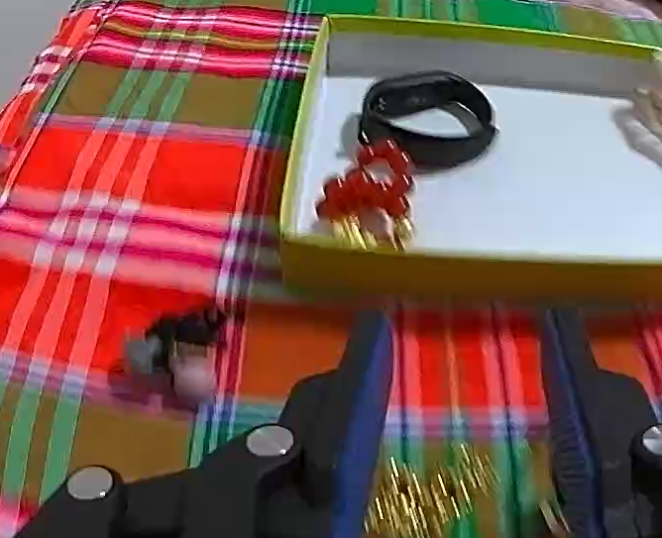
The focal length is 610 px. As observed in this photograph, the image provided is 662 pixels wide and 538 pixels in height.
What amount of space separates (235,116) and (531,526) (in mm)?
227

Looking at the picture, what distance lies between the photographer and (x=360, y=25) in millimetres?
300

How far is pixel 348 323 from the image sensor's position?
0.228m

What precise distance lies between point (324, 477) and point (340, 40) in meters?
0.269

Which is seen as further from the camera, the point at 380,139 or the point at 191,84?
the point at 191,84

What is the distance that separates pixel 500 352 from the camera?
0.722ft

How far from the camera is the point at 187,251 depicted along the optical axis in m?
0.245

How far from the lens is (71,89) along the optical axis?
1.004 feet

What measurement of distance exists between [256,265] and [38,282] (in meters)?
0.094

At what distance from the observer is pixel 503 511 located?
0.186 metres

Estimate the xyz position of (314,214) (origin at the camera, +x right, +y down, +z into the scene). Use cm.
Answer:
(-0.7, -2.2, 25.3)

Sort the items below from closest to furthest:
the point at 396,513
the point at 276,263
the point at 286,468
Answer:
the point at 286,468 → the point at 396,513 → the point at 276,263

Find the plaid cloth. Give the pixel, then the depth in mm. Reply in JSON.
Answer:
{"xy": [107, 180], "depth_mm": 267}

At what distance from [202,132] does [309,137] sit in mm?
56

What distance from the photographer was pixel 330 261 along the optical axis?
8.56 inches

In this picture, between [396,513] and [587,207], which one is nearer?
[396,513]

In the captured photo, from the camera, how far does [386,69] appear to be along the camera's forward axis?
1.032 ft

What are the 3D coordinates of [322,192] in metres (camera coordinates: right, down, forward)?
(-0.004, -0.033, 0.262)
